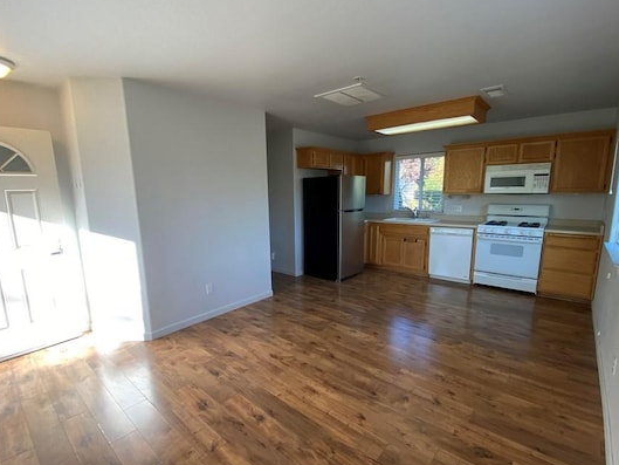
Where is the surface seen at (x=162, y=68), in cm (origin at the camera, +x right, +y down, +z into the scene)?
(-118, -130, 247)

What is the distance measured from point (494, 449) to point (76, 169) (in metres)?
3.90

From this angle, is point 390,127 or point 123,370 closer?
point 123,370

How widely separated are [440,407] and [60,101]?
13.7 feet

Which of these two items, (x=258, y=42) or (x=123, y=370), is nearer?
(x=258, y=42)

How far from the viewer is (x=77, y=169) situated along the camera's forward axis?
2.84 meters

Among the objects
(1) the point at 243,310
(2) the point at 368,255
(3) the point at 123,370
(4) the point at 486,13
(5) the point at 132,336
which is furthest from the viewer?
(2) the point at 368,255

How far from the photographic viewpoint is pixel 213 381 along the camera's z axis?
2321 mm

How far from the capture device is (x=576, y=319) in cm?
342

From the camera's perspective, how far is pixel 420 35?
203cm

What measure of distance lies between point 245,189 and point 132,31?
2.03 meters

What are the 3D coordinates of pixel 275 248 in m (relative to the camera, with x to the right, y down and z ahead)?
(-0.62, 0.31, 5.47)

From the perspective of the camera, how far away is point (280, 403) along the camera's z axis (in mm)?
2077

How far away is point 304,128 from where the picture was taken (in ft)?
16.3

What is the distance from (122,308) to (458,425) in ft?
9.89

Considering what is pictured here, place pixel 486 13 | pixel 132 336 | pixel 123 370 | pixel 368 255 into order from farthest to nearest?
pixel 368 255 → pixel 132 336 → pixel 123 370 → pixel 486 13

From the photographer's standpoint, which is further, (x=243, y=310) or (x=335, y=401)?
(x=243, y=310)

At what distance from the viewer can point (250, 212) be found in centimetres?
388

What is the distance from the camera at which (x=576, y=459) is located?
5.39 ft

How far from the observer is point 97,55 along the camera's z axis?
2213 millimetres

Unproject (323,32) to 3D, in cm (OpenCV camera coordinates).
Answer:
(8, -123, 195)

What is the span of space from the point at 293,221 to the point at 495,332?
3.17 metres

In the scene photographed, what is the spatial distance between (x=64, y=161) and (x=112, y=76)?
1.04 metres
